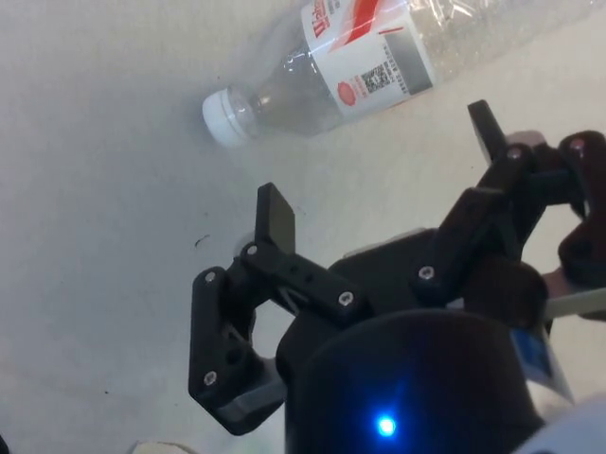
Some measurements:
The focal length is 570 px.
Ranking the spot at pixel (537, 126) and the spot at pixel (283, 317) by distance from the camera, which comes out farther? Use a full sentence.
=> Of the pair the spot at pixel (537, 126) and the spot at pixel (283, 317), the one farther out is the spot at pixel (283, 317).
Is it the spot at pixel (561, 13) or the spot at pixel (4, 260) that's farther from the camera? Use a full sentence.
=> As for the spot at pixel (561, 13) and the spot at pixel (4, 260), the farther away is the spot at pixel (4, 260).
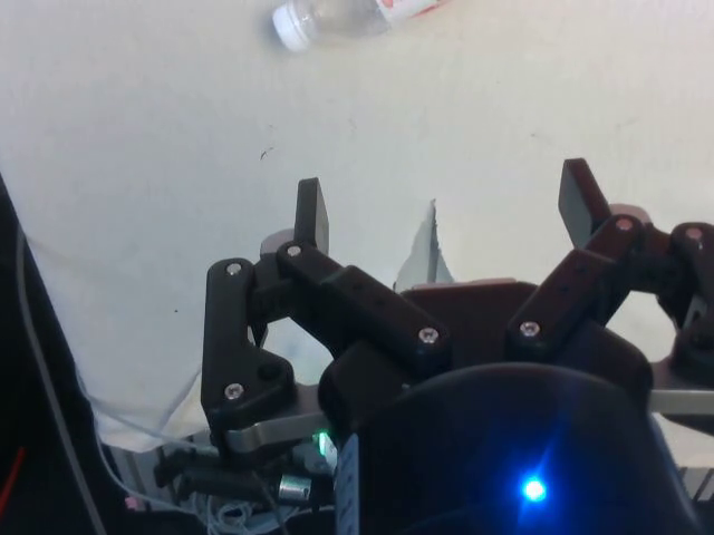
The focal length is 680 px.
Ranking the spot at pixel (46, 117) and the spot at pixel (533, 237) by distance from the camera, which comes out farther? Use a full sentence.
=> Of the pair the spot at pixel (46, 117) and the spot at pixel (533, 237), the one farther out is the spot at pixel (533, 237).
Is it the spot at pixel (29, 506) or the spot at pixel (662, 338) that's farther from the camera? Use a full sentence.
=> As for the spot at pixel (29, 506) and the spot at pixel (662, 338), the farther away is the spot at pixel (29, 506).
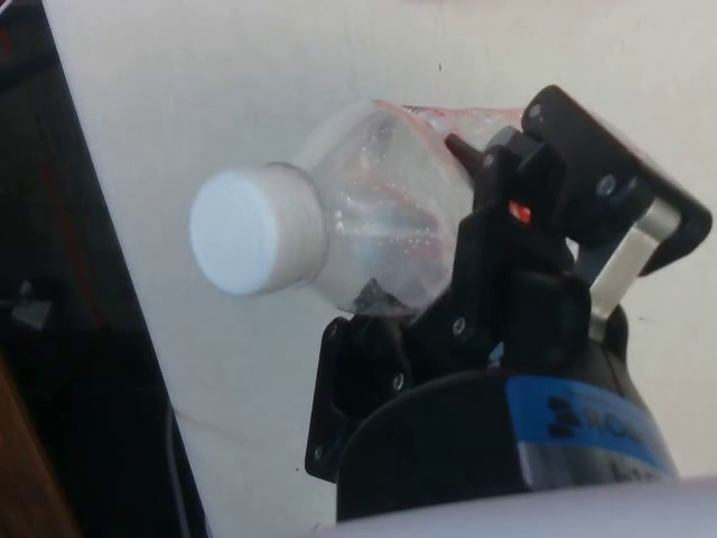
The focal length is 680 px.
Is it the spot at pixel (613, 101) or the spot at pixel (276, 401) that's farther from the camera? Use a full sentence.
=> As for the spot at pixel (613, 101) and the spot at pixel (276, 401), the farther away is the spot at pixel (276, 401).
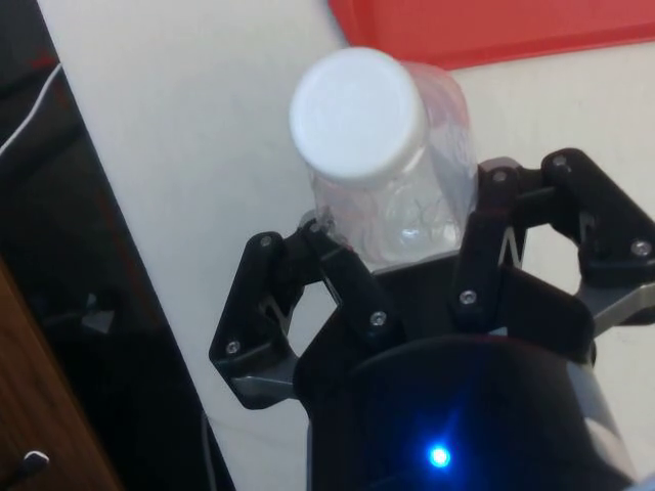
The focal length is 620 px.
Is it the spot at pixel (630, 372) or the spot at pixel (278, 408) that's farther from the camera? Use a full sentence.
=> As for the spot at pixel (630, 372) and the spot at pixel (278, 408), the farther away is the spot at pixel (278, 408).
